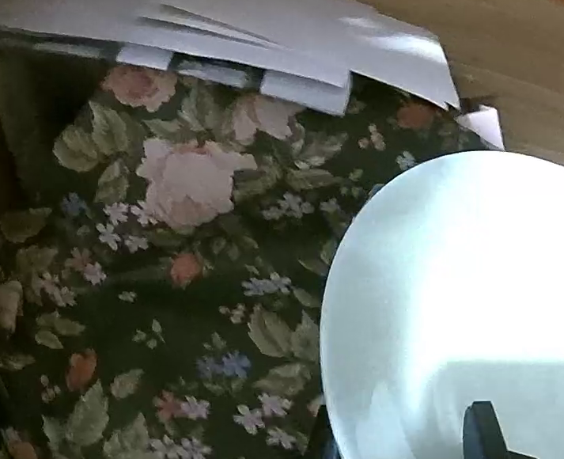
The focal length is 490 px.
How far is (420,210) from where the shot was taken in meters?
0.151

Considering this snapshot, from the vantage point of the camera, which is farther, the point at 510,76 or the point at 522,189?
the point at 510,76

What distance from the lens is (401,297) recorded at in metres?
0.134

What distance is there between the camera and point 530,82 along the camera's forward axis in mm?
354

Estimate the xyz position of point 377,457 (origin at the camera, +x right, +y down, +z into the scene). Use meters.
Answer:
(0.020, 0.050, 0.097)

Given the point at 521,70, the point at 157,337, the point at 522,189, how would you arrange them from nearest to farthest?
1. the point at 522,189
2. the point at 157,337
3. the point at 521,70

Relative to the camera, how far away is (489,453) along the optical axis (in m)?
0.083

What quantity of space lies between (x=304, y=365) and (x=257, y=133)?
12.3cm

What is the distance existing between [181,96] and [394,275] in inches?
6.08

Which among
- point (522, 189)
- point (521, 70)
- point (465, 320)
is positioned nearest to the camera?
point (465, 320)

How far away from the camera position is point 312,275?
29.9 cm

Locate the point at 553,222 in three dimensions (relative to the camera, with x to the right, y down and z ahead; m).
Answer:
(0.098, -0.004, 0.158)

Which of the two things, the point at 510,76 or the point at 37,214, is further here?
the point at 510,76

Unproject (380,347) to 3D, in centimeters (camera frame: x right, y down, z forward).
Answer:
(2.5, 3.1, 12.2)

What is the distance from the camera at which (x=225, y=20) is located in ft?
0.712

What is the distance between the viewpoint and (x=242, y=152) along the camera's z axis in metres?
0.253

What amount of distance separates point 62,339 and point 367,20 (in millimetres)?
251

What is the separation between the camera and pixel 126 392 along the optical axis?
21.7cm

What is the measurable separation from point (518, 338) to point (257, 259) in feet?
0.620

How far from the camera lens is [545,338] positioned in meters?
0.135

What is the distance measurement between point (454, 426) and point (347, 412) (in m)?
0.034

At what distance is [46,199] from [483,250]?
8.76 inches

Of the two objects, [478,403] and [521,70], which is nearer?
[478,403]
